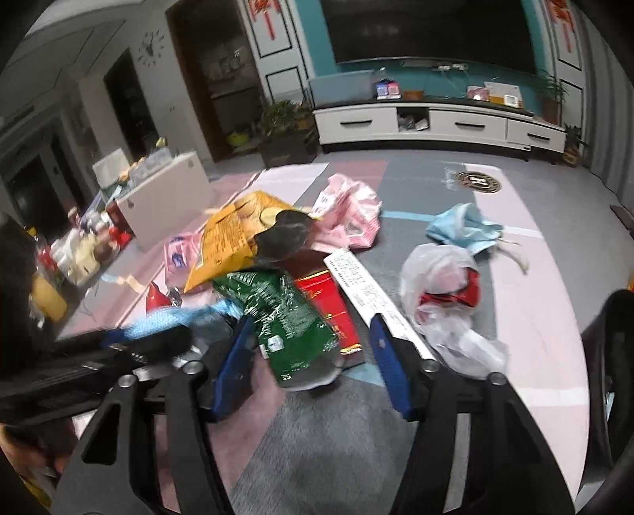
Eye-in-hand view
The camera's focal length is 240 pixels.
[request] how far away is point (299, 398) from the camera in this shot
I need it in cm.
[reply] Around 15.8 cm.
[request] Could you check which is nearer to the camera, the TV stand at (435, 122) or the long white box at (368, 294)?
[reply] Looks like the long white box.
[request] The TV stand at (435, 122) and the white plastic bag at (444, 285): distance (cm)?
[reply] Close to 169.0 cm.
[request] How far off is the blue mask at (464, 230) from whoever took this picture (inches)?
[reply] Close to 8.2 in.
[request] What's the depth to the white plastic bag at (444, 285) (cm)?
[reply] Estimated at 14.3 cm.
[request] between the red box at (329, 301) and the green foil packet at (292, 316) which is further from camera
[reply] The red box is the more distant one.
